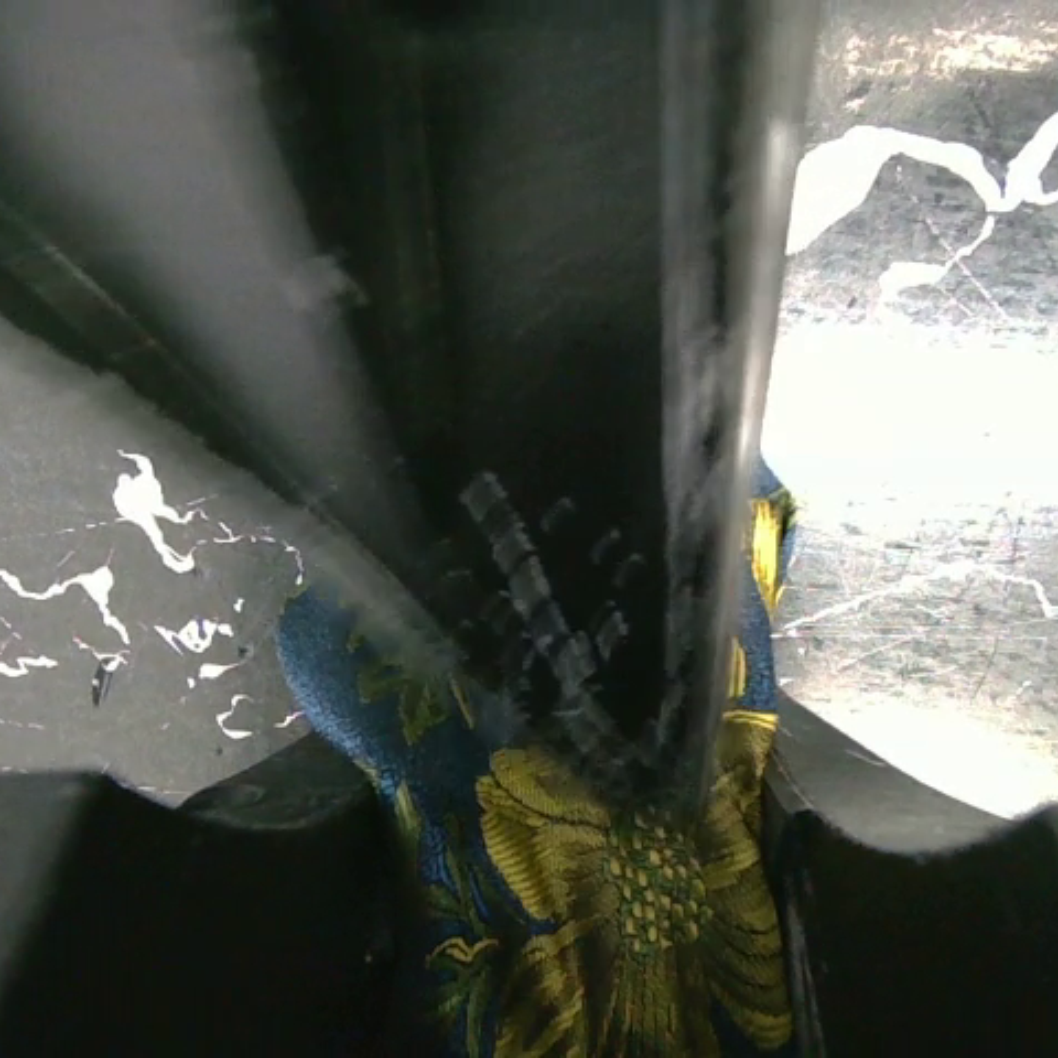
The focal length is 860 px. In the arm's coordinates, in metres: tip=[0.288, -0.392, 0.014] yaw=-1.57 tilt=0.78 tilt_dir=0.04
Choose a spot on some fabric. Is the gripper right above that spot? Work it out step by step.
Fabric: pixel (583, 926)
Going straight down, the gripper lands at: (602, 648)
Gap right in the image ~ 0.001 m
Gap up in the image ~ -0.016 m
Image right, in the arm's axes = (cos(yaw), sin(yaw)) = (cos(-1.57), sin(-1.57)) = (0.001, -1.000)
Image up, in the arm's axes = (-sin(yaw), cos(yaw)) = (1.000, 0.001)
Move = gap right * image right + gap up * image up = 0.001 * (0.001, -1.000) + (-0.016) * (1.000, 0.001) = (-0.016, -0.001) m
Target = tip + move = (0.288, -0.392) + (-0.016, -0.001) = (0.272, -0.393) m
Distance to move = sqrt((-0.016)**2 + (-0.001)**2) = 0.016 m
Lined up (within 0.02 m)? 0.016 < 0.02, so yes
